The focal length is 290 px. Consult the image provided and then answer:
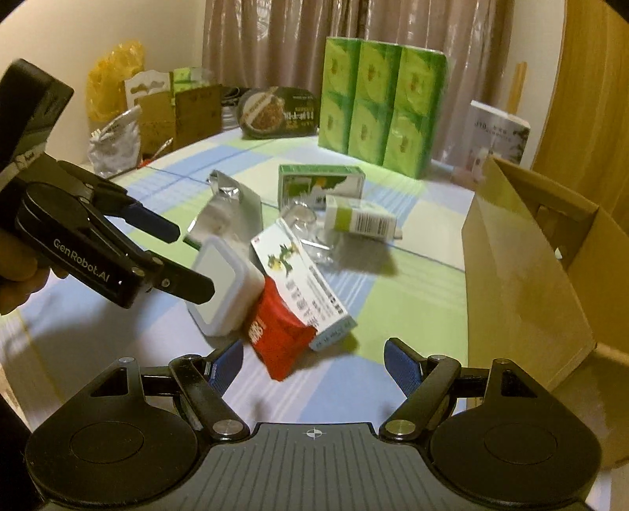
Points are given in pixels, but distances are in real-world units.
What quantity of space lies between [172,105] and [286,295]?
1.172 metres

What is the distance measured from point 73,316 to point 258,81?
5.596 feet

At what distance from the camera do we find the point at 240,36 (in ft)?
4.417

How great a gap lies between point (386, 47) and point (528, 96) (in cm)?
57.6

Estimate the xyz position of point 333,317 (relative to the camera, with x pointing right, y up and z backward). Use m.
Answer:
(0.014, -0.031, -0.204)

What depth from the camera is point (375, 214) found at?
0.276m

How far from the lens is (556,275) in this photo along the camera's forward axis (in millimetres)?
117

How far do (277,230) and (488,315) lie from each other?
20.0cm

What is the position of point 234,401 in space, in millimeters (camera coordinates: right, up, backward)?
(-53, -88, -182)

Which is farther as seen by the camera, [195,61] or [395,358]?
[195,61]

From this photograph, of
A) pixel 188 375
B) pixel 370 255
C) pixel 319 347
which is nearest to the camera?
pixel 188 375

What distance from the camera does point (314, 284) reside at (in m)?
0.224

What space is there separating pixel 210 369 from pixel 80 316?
22.5cm

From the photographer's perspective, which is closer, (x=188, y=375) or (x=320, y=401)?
(x=188, y=375)

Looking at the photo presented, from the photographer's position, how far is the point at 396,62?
42.1 centimetres

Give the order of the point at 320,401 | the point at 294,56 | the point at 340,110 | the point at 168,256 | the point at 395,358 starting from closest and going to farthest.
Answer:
the point at 395,358 → the point at 320,401 → the point at 168,256 → the point at 340,110 → the point at 294,56

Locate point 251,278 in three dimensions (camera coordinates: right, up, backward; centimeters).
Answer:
(-4.3, -0.4, -20.3)

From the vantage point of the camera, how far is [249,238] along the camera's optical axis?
0.972 ft

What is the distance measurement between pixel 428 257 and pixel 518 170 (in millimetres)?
179

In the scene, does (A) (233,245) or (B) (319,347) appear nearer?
(B) (319,347)

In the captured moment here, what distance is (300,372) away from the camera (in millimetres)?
207

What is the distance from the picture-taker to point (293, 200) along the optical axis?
1.239ft

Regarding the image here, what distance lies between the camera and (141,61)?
105.5cm
